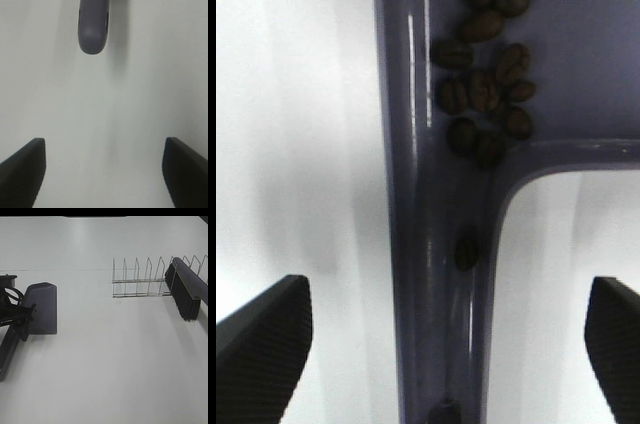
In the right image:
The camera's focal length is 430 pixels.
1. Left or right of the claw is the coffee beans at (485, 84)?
right
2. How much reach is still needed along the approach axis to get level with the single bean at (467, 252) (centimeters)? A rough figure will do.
about 5 centimeters
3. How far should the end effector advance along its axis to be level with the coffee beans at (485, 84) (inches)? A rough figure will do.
about 2 inches
